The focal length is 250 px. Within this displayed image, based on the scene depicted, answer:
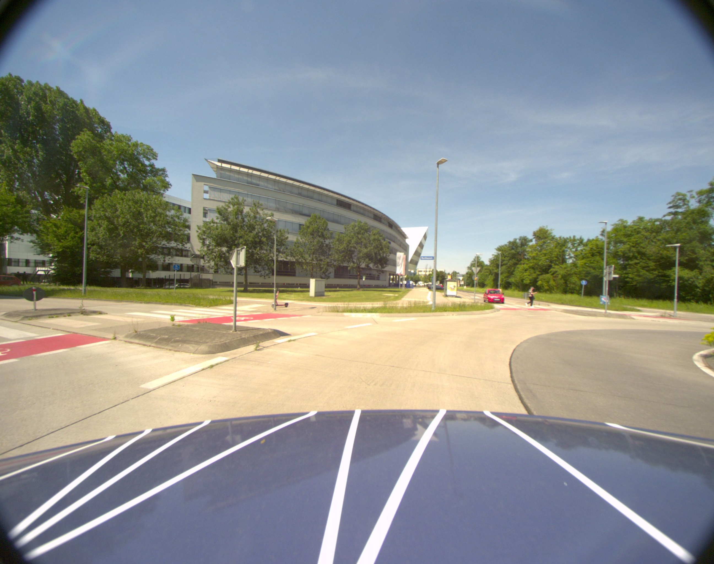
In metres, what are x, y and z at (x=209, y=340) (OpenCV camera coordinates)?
(-3.81, 1.42, 6.40)

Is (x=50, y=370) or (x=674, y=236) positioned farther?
(x=674, y=236)

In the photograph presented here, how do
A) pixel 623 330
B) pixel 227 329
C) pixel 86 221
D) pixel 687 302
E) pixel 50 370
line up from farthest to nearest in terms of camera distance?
1. pixel 86 221
2. pixel 687 302
3. pixel 623 330
4. pixel 227 329
5. pixel 50 370

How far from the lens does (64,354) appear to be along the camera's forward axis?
5720 mm

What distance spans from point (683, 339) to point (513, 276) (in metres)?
78.6

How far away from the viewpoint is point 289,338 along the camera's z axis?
24.7 feet

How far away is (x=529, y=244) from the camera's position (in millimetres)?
75533

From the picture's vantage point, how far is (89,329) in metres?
8.18

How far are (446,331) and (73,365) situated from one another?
10418 millimetres

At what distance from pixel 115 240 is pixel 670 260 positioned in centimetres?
6219

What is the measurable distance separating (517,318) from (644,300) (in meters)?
32.2

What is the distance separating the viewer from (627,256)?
108 feet

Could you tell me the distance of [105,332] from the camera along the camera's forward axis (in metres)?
7.81

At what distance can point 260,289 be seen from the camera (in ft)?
121

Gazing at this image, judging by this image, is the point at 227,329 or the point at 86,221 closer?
the point at 227,329

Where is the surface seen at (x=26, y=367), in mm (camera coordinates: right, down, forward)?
(-6444, 1607, 4868)

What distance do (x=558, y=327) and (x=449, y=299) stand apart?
66.8 feet

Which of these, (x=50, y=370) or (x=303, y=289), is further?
(x=303, y=289)

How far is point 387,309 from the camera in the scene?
15.4 metres

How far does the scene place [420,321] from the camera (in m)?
12.5

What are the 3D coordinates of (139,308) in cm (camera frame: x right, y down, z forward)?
(-1314, 143, 1502)

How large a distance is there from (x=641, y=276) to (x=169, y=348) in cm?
4377

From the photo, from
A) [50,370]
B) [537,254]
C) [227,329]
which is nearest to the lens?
[50,370]
